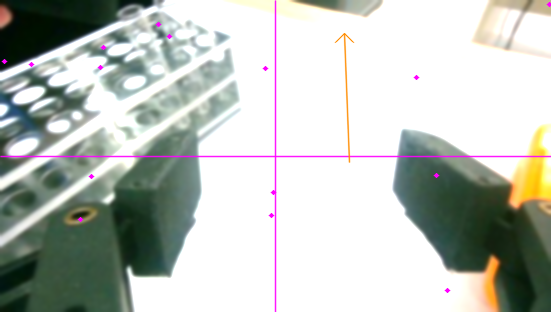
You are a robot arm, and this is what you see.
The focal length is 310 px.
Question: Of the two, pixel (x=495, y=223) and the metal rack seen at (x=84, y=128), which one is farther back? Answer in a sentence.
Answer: The metal rack seen at (x=84, y=128) is the farther one.

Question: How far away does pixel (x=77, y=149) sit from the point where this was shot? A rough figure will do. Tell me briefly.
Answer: 8 inches from the camera.

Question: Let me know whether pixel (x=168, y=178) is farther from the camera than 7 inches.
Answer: no

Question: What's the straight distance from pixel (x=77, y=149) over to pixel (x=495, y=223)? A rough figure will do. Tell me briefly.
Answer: Just about 9 inches.

